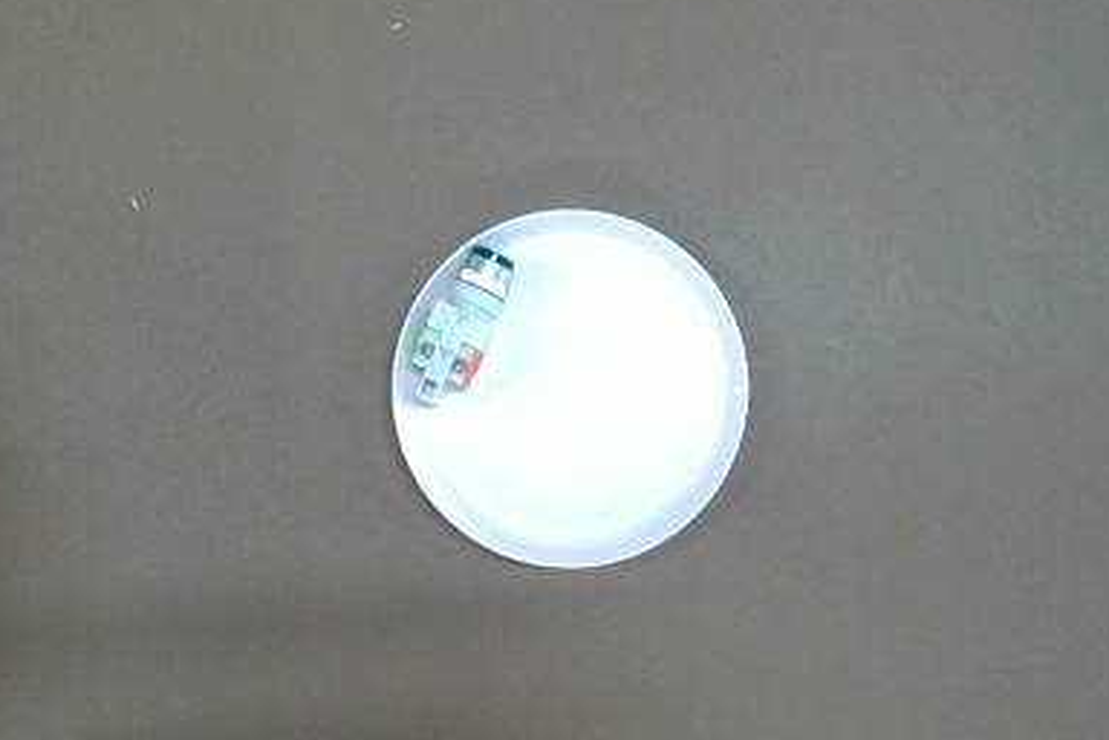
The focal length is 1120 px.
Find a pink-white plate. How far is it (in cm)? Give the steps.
Location: (613, 437)
Opposite edges: (570, 209), (570, 568)
Apparent size = 568 − 209 = 359 px
Actual size ≈ 18.6 cm
Depth = focal length × actual size ÷ apparent size = 1120 × 18.6 ÷ 359 = 58.0 cm
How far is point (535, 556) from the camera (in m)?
0.592
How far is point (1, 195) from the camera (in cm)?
59.6
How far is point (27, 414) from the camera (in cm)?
60.5
